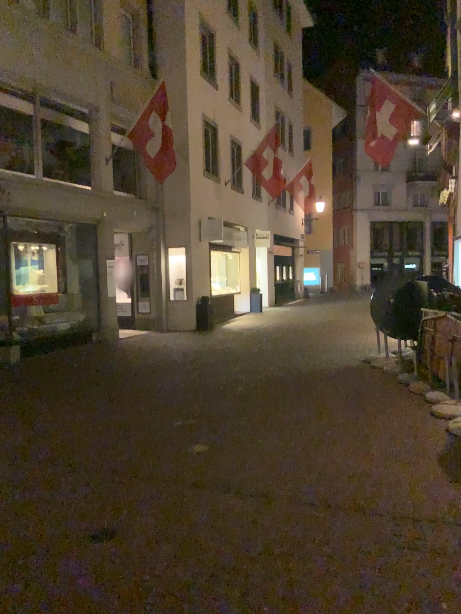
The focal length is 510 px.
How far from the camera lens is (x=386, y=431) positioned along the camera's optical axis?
4297 millimetres

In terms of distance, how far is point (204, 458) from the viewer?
411cm

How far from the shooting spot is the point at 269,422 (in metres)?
4.85

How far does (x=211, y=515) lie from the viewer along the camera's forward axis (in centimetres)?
315

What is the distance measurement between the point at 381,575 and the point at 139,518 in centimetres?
151

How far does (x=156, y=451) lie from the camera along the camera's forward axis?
438cm

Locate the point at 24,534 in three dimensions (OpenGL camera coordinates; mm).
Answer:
(-1259, -1439, -3141)

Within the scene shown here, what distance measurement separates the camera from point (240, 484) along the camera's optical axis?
3551 millimetres

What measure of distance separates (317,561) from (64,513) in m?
1.72

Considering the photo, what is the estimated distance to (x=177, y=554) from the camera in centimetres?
277

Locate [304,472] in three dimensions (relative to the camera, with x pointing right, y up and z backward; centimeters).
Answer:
(54, -122, -364)

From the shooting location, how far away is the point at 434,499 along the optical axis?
3064 mm

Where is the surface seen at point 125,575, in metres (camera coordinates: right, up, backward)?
(-0.54, -1.41, -2.63)

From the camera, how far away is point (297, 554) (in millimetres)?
2660
